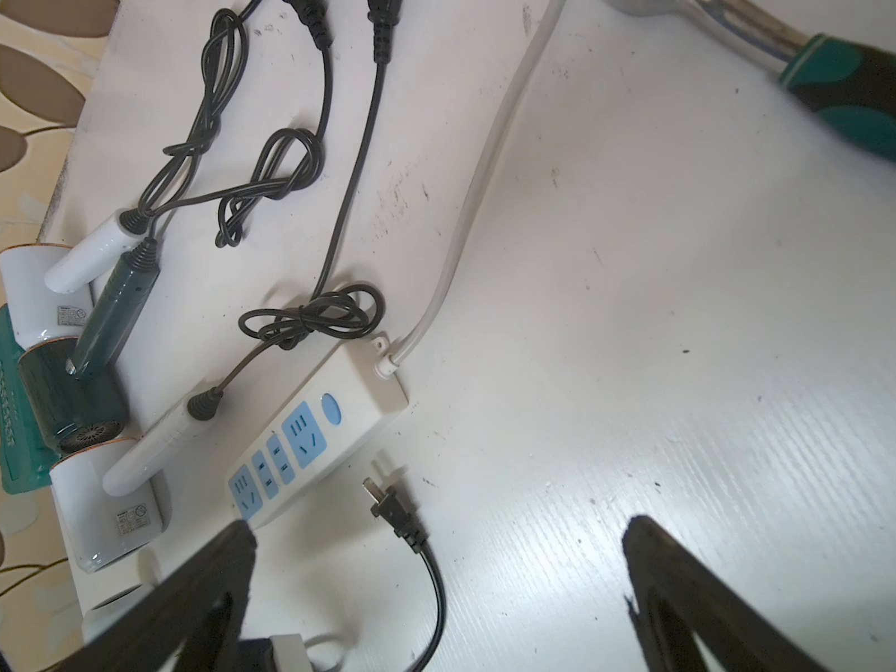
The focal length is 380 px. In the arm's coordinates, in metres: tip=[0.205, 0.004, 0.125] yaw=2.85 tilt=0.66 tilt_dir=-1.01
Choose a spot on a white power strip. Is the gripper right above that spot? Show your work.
White power strip: at (344, 402)
Spot straight below the gripper: (548, 423)
Error right in the picture ≈ -0.120 m
Error up in the picture ≈ 0.002 m
Picture right, in the arm's axes = (cos(yaw), sin(yaw)) = (cos(2.85), sin(2.85)) = (-0.958, 0.287)
Picture up, in the arm's axes = (-sin(yaw), cos(yaw)) = (-0.287, -0.958)
Move = error right × picture right + error up × picture up = -0.120 × (-0.958, 0.287) + 0.002 × (-0.287, -0.958) = (0.114, -0.036) m
Target = tip + move = (0.205, 0.004) + (0.114, -0.036) = (0.319, -0.032) m
Distance to move = √(0.114² + (-0.036)²) = 0.120 m
Lined up (within 0.02 m)? 0.120 ≥ 0.02, so no
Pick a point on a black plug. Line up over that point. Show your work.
Black plug: at (388, 509)
Spot straight below the gripper: (548, 423)
Error right in the picture ≈ -0.099 m
Error up in the picture ≈ -0.066 m
Picture right, in the arm's axes = (cos(yaw), sin(yaw)) = (cos(2.85), sin(2.85)) = (-0.958, 0.287)
Picture up, in the arm's axes = (-sin(yaw), cos(yaw)) = (-0.287, -0.958)
Move = error right × picture right + error up × picture up = -0.099 × (-0.958, 0.287) + (-0.066) × (-0.287, -0.958) = (0.114, 0.035) m
Target = tip + move = (0.205, 0.004) + (0.114, 0.035) = (0.319, 0.039) m
Distance to move = √(0.114² + 0.035²) = 0.119 m
Lined up to begin with (within 0.02 m)? 0.119 ≥ 0.02, so no
